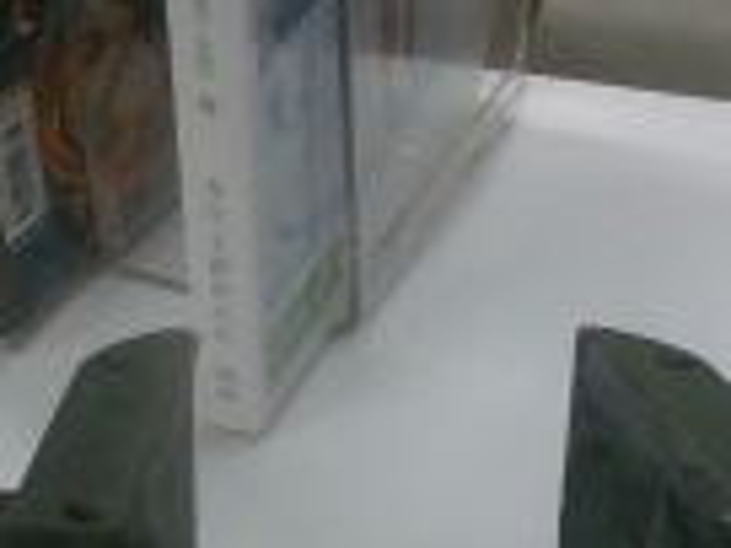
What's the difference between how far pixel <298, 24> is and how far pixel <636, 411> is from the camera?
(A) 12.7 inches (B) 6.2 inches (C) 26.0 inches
B
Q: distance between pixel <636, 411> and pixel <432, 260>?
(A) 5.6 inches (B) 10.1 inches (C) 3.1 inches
B
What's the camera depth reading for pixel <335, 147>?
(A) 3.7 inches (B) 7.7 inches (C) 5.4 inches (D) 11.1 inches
D
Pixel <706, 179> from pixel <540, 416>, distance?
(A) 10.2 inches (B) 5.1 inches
B
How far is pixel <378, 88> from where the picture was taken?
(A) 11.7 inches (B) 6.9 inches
A
